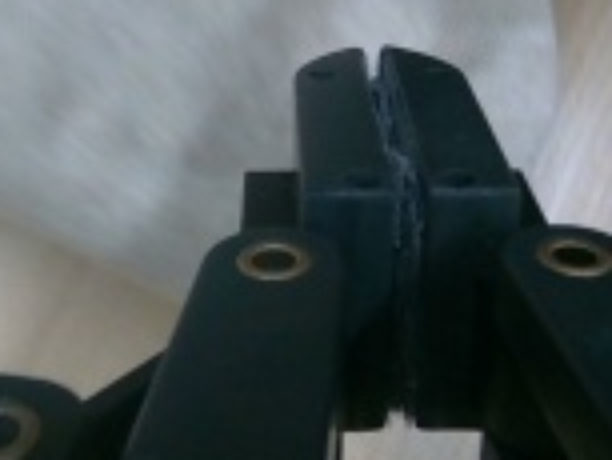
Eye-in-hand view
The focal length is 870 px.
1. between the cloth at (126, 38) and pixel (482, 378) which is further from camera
the cloth at (126, 38)
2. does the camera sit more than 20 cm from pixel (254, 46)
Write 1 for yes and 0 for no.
0
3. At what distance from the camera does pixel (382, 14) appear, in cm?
12.0 cm
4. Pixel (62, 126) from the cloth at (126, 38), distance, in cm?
1.4 cm
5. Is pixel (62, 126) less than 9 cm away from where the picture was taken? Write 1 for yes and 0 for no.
0
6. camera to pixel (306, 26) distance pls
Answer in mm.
114 mm
